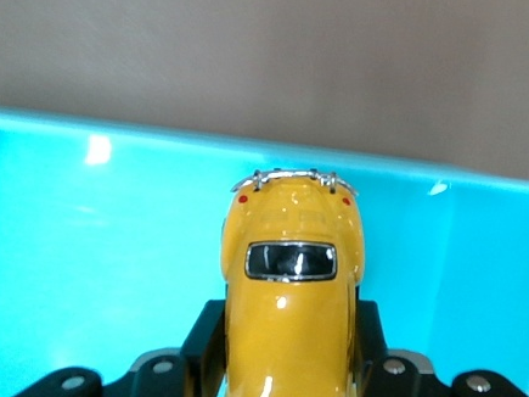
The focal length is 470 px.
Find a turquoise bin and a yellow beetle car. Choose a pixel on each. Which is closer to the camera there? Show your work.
Turquoise bin: pixel (74, 229), depth: about 27.2 cm
Yellow beetle car: pixel (293, 244), depth: about 13.1 cm
Depths: 13.1 < 27.2
Closer: yellow beetle car
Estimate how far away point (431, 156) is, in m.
0.305
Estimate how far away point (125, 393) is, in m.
0.112
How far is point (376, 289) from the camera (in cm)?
31.0
